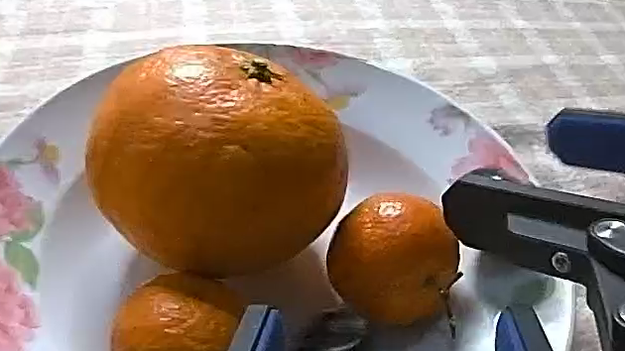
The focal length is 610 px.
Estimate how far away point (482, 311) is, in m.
0.170
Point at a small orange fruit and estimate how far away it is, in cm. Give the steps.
Pixel: (393, 263)
Opposite edges: (326, 258), (459, 258)
Size in the image = 459 - 326 = 133 px
Actual size: about 3.6 cm
Depth = focal length * actual size / size in the image = 610 * 3.6 / 133 = 16.5 cm
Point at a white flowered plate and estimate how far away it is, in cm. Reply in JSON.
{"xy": [41, 276], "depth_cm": 14.8}
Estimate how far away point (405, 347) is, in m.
0.167
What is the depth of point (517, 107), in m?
0.290
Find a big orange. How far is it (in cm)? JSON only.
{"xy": [216, 164], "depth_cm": 13.5}
